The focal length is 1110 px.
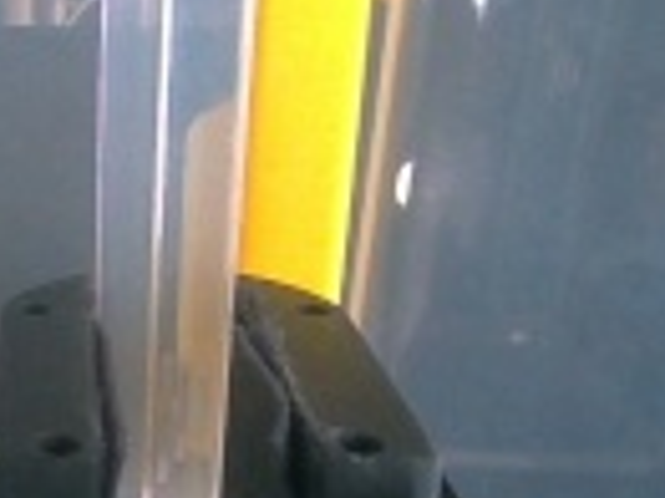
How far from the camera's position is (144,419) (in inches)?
3.52

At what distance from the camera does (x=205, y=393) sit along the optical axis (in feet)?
0.297

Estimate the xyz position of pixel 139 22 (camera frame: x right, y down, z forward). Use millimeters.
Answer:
(-15, -17, 85)

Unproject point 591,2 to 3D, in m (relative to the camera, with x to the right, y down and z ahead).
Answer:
(0.038, -0.038, 0.188)

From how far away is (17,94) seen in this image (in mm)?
159

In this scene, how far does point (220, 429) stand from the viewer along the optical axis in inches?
3.61

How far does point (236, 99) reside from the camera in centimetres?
8.8

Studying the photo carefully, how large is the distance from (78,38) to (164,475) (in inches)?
3.38

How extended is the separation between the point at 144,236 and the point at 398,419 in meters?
0.024

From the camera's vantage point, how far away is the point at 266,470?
0.284 feet

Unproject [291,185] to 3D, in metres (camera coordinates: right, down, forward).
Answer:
(-0.004, -0.006, 0.106)

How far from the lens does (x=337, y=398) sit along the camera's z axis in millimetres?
84

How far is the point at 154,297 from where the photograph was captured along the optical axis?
0.088m

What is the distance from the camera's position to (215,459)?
0.092 metres
